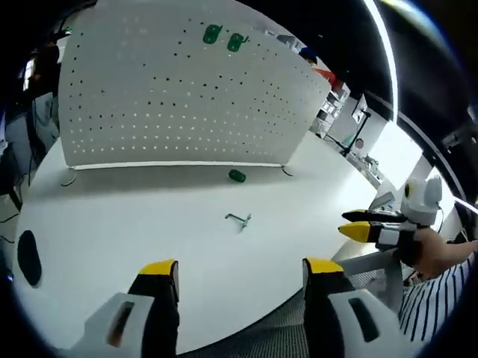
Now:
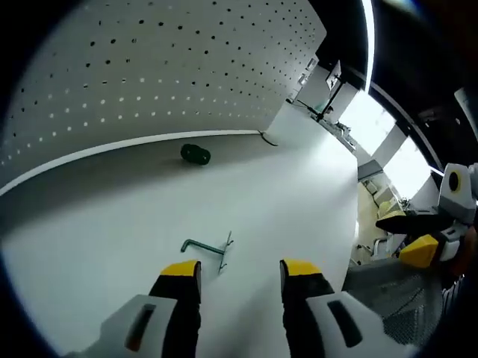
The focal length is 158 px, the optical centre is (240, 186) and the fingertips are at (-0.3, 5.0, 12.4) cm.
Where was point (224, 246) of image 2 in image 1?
[246, 219]
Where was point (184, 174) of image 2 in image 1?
[229, 185]
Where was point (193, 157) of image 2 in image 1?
[235, 177]
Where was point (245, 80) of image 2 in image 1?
[267, 123]
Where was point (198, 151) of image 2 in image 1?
[238, 173]
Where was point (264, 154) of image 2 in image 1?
[282, 180]
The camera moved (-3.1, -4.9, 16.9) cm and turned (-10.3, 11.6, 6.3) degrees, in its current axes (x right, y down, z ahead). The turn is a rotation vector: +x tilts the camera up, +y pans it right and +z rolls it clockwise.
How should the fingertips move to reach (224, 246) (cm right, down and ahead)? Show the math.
Match in image 1: (246, 219)
Lens distortion: small
Corrected for the turn = (246, 219) rotated by (10.3, -11.6, -6.3) degrees = (216, 191)
Shift in y = 191 − 246 = -55 px
Pixels from centre = 191 − 186 = 5 px
Depth = (focal length × move down − pixels from centre × move ahead) / shift = (158 × (-4.9) − 5 × 16.9) / (-55) = (-774.2 − 84.5) / (-55) = -858.7 / (-55) = 15.6 cm
Right of the camera ≈ -1.7 cm
Down from the camera ≈ 6.3 cm
Offset = (right, down, depth) − fingertips = (-1.7, 6.3, 15.6) − (-0.3, 5.0, 12.4) = (-1.4, 1.3, 3.2) cm
Would closing now pinch that exact spot? no
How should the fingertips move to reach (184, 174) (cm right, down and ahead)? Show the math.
Match in image 1: (229, 185)
Lens distortion: small
Corrected for the turn = (229, 185) rotated by (10.3, -11.6, -6.3) degrees = (194, 159)
Shift in y = 159 − 174 = -15 px
Pixels from centre = 159 − 186 = -27 px
Depth = (focal length × move down − pixels from centre × move ahead) / shift = (158 × (-4.9) − (-27) × 16.9) / (-15) = (-774.2 − (-456.3)) / (-15) = -317.9 / (-15) = 21.2 cm
Right of the camera ≈ -7.7 cm
Down from the camera ≈ -1.6 cm
Offset = (right, down, depth) − fingertips = (-7.7, -1.6, 21.2) − (-0.3, 5.0, 12.4) = (-7.4, -6.6, 8.8) cm
Would closing now pinch that exact spot? no
